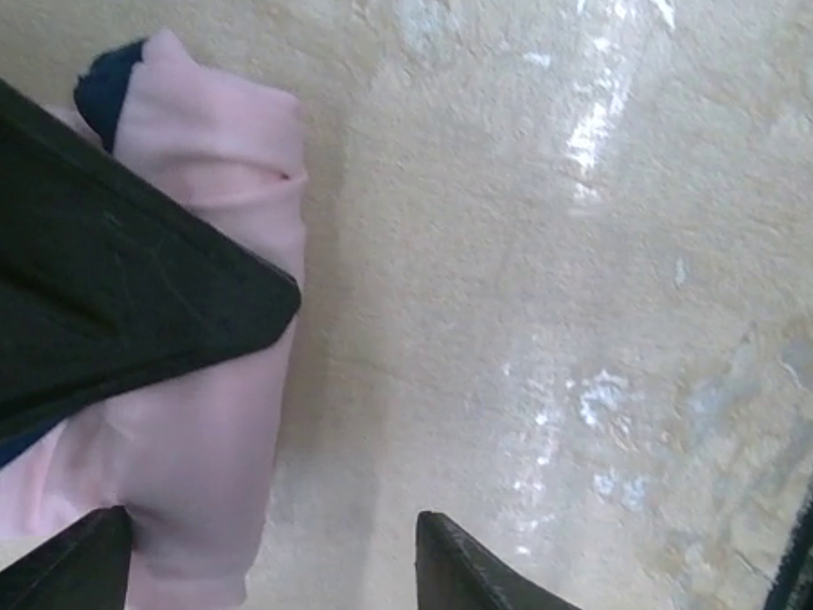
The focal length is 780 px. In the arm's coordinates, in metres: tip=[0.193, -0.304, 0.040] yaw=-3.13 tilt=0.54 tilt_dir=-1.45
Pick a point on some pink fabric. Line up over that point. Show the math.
Pink fabric: pixel (162, 450)
Where the gripper would land: (275, 503)
Offset right in the image ≈ -0.020 m
Offset up in the image ≈ 0.015 m
Image right, in the arm's axes = (cos(yaw), sin(yaw)) = (cos(-3.13), sin(-3.13)) = (-1.000, -0.012)
Image up, in the arm's axes = (-sin(yaw), cos(yaw)) = (0.012, -1.000)
Move = offset right * image right + offset up * image up = -0.020 * (-1.000, -0.012) + 0.015 * (0.012, -1.000) = (0.020, -0.015) m
New position = tip + move = (0.193, -0.304) + (0.020, -0.015) = (0.213, -0.319) m
Distance to move = sqrt(0.020^2 + (-0.015)^2) = 0.025 m
Lined up already (within 0.02 m)? 0.025 >= 0.02, so no
